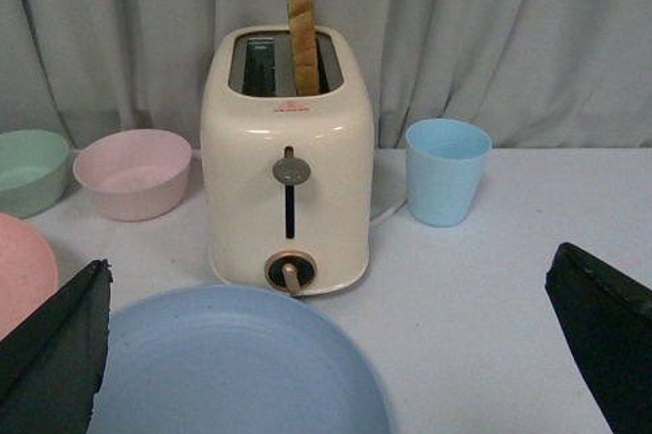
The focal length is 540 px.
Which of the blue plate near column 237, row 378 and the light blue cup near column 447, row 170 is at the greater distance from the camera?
light blue cup
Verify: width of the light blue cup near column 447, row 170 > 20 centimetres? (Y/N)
N
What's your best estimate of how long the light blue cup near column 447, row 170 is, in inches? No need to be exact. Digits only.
4
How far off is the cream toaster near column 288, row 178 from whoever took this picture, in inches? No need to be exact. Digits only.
13
